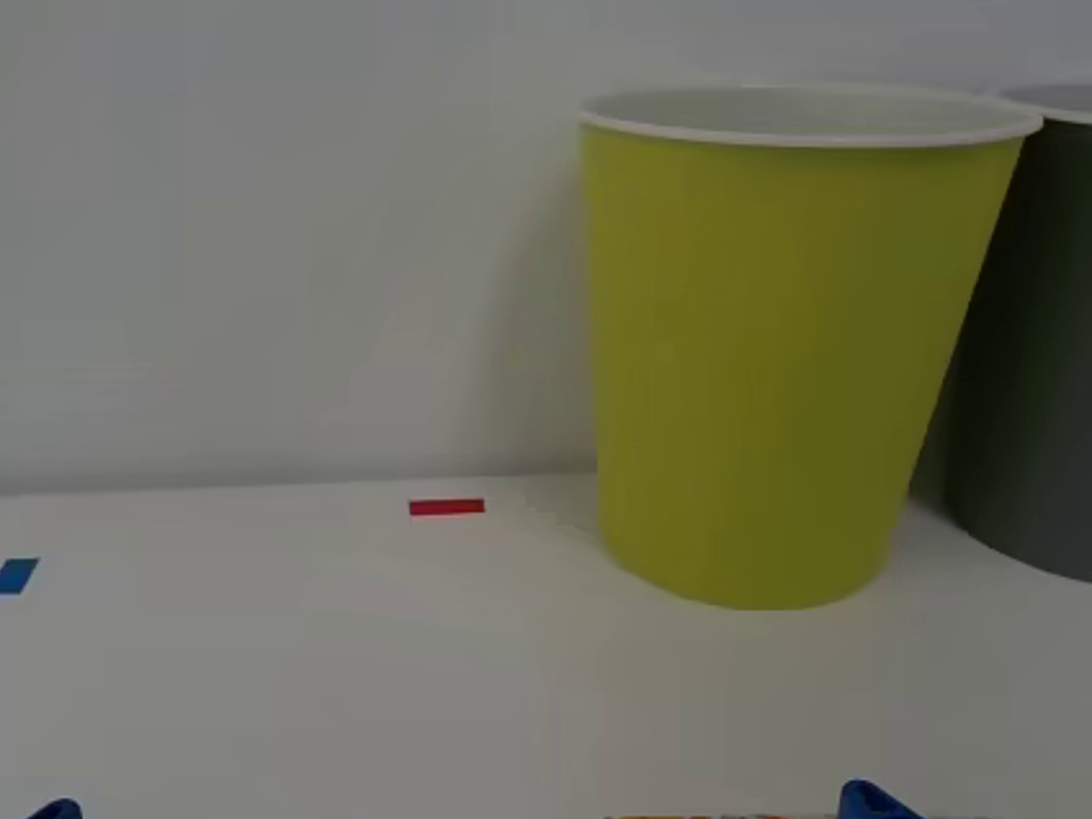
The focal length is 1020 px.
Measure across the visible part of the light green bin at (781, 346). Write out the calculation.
Actual size ≈ 28.1 cm
Edge pixels: (800, 607), (810, 90)
Size in pixels = √((810 - 800)² + (607 - 90)²) = 517 px
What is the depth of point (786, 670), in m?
0.468
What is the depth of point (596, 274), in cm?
48.1
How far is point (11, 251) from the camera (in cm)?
57.6
